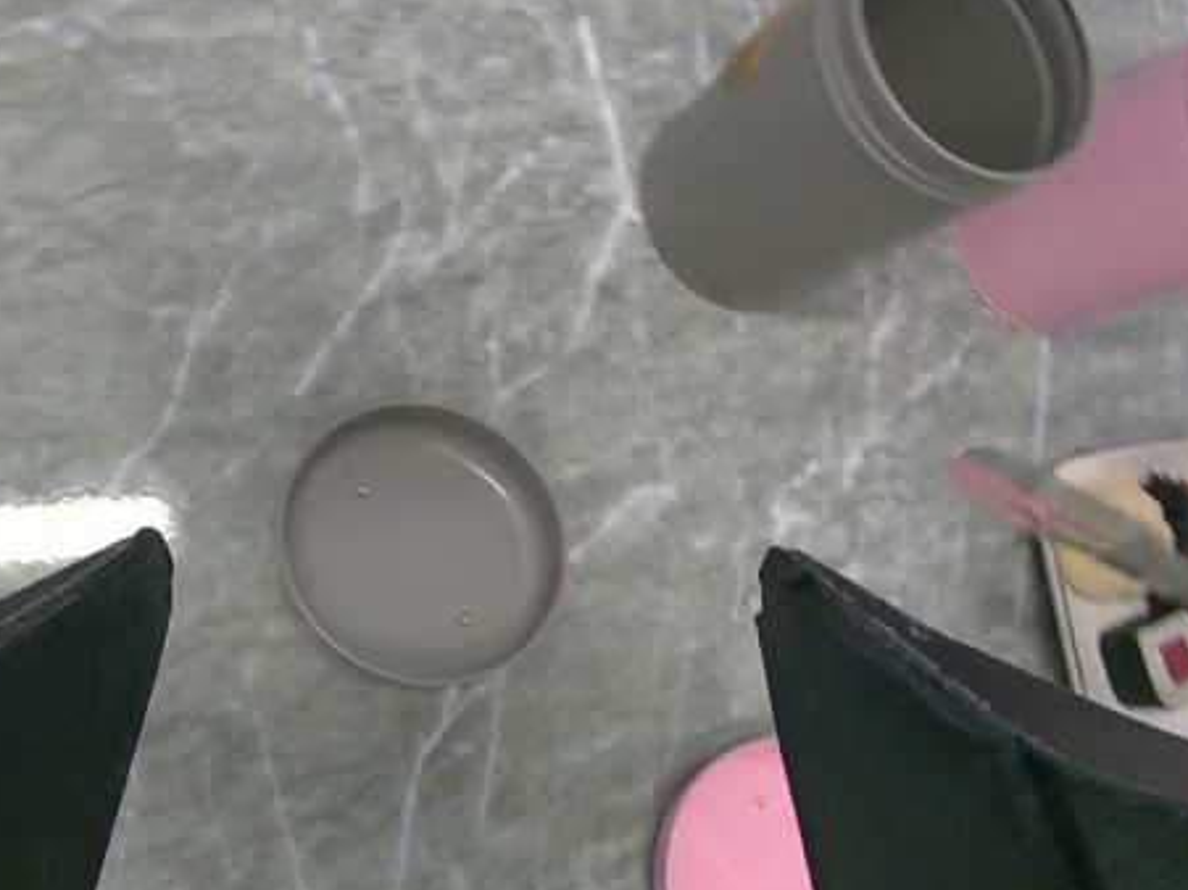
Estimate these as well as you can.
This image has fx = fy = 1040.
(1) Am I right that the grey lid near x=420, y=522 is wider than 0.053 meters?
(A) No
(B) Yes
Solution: (B)
